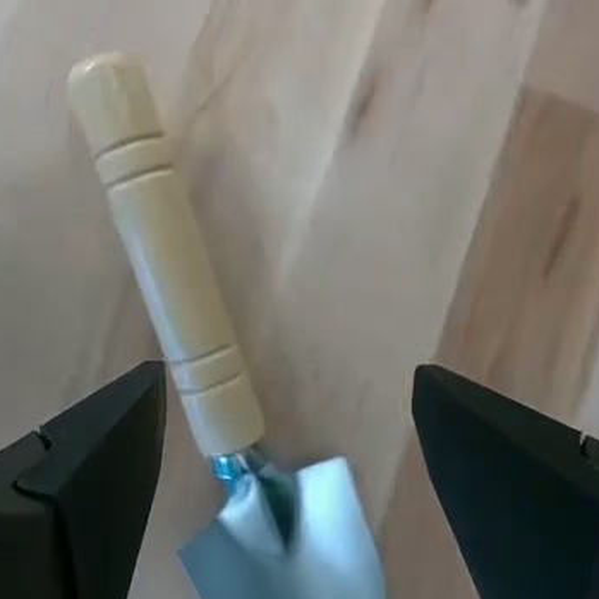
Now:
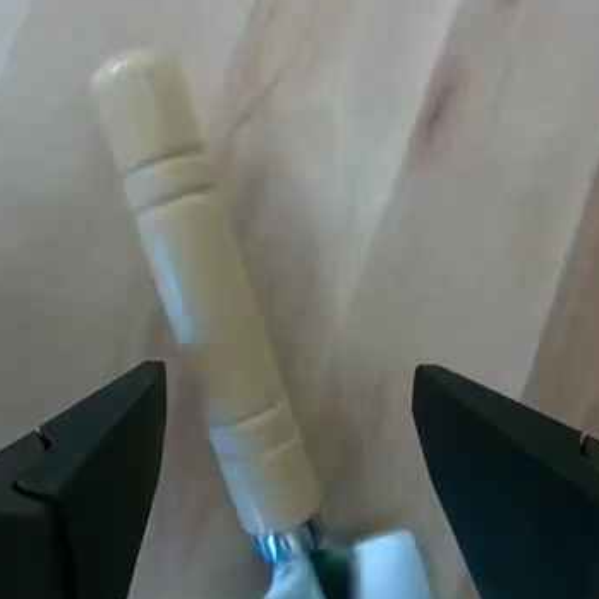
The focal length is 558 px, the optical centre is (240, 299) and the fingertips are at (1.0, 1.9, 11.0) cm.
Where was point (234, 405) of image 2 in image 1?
[191, 347]
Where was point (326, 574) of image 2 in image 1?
[274, 496]
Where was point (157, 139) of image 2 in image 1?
[124, 126]
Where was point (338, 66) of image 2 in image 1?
[280, 66]
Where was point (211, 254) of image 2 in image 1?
[171, 222]
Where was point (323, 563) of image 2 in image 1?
[271, 487]
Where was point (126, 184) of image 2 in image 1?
[97, 163]
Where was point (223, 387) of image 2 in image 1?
[182, 332]
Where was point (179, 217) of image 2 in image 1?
[144, 191]
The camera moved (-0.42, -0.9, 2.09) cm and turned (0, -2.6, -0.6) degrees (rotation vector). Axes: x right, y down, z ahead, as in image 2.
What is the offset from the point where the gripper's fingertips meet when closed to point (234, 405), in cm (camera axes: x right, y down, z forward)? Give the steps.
Same point in image 1: (191, 347)
Lens distortion: small
Without the rotation = (191, 347) rotated by (0, 2.6, 0.6) degrees = (216, 346)
Disparity in y = 346 − 405 = -59 px
Pixels from centre = 346 − 299 = 47 px
Depth = (focal length × move down − pixels from centre × move ahead) ÷ disparity = (558 × (-0.9) − 47 × 2.09) ÷ (-59) = (-502.2 − 98.23) ÷ (-59) = -600.43 ÷ (-59) = 10.2 cm
Right of the camera = (x − centre x) × depth ÷ focal length = (234 − 240) × 10.2 ÷ 558 = -0.1 cm
Down from the camera = (y − centre y) × depth ÷ focal length = (405 − 299) × 10.2 ÷ 558 = 1.9 cm
From the fingertips = (right, down, depth) − fingertips = (-0.1, 1.9, 10.2) − (1.0, 1.9, 11.0) = (-1.1, 0.0, -0.8) cm
Would the fingertips close on that exact spot? yes
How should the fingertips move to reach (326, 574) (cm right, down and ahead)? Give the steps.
Same point in image 1: (274, 496)
Lens distortion: small
Without the rotation = (274, 496) rotated by (0, 2.6, 0.6) degrees = (297, 497)
Disparity in y = 497 − 574 = -77 px
Pixels from centre = 497 − 299 = 198 px
Depth = (focal length × move down − pixels from centre × move ahead) ÷ disparity = (558 × (-0.9) − 198 × 2.09) ÷ (-77) = (-502.2 − 413.82) ÷ (-77) = -916.02 ÷ (-77) = 11.9 cm
Right of the camera = (x − centre x) × depth ÷ focal length = (326 − 240) × 11.9 ÷ 558 = 1.8 cm
Down from the camera = (y − centre y) × depth ÷ focal length = (574 − 299) × 11.9 ÷ 558 = 5.9 cm
From the fingertips = (right, down, depth) − fingertips = (1.8, 5.9, 11.9) − (1.0, 1.9, 11.0) = (0.8, 4.0, 0.9) cm
Would the fingertips close on that exact spot? no
